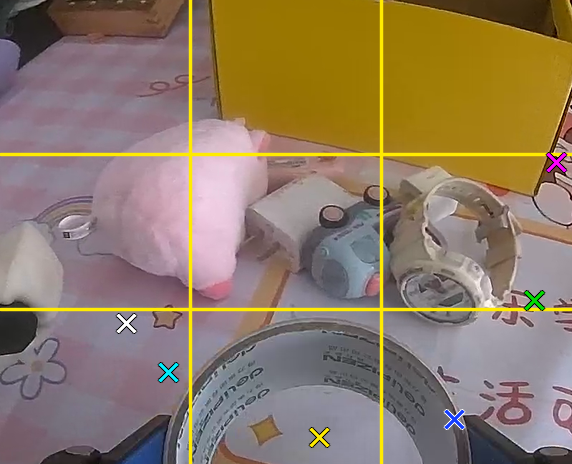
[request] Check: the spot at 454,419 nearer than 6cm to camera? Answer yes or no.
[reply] No
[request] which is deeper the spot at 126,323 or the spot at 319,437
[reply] spot at 126,323
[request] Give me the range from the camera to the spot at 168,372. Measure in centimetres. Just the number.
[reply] 25.3
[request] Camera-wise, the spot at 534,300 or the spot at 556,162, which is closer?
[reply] spot at 534,300
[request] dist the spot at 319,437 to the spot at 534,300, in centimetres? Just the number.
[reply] 14.9
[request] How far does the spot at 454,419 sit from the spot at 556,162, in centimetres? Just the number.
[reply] 32.5
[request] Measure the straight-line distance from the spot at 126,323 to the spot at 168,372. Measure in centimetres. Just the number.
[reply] 4.1
